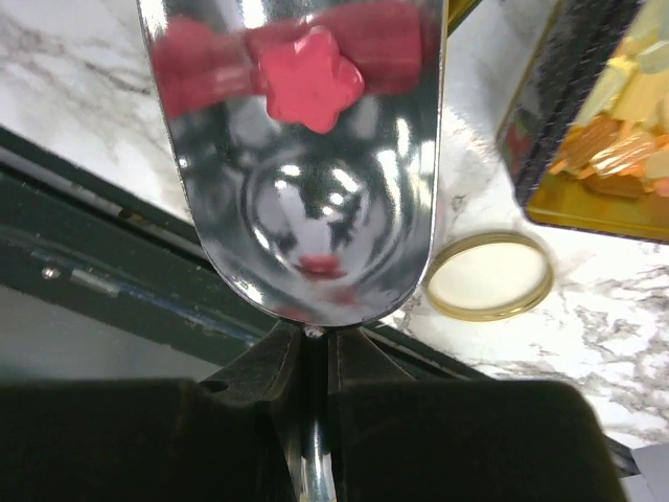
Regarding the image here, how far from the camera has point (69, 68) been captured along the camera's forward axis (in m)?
0.198

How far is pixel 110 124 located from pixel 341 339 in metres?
0.193

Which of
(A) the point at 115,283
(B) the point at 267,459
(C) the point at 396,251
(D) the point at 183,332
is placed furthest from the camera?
(D) the point at 183,332

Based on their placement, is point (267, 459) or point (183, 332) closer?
point (267, 459)

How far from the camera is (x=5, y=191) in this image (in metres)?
0.259

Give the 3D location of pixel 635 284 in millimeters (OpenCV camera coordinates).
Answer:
(213, 23, 291)

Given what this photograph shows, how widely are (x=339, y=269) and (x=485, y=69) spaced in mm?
143

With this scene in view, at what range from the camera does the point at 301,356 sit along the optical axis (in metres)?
0.093

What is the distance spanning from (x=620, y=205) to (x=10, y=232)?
0.377m

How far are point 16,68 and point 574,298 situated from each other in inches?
14.70

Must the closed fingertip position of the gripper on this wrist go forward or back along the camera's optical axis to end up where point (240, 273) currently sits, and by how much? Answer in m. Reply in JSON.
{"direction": "back", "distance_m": 0.049}

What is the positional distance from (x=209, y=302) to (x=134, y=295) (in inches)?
2.33

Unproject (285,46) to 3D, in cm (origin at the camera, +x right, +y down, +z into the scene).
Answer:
(-1.0, -4.0, 7.9)

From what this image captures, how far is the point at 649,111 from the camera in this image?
185 millimetres

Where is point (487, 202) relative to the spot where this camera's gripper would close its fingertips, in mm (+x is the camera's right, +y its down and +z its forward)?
(96, -50, 95)

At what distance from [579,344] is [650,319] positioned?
0.183 ft

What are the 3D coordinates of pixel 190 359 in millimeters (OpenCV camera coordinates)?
(-143, 103, 399)

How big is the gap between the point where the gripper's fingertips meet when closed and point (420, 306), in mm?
189

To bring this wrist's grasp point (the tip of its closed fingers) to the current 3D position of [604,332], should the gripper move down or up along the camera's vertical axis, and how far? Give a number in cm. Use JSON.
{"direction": "down", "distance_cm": 4.5}

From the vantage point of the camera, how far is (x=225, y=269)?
0.329 feet

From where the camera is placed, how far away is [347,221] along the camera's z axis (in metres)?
0.094

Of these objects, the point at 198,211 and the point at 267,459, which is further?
the point at 198,211

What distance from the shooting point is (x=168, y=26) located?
77mm

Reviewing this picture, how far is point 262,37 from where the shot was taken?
7.9 centimetres

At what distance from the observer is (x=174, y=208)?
10.29 inches

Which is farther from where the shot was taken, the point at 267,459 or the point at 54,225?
the point at 54,225

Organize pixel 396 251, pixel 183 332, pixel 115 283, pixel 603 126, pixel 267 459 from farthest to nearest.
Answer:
1. pixel 183 332
2. pixel 115 283
3. pixel 603 126
4. pixel 396 251
5. pixel 267 459
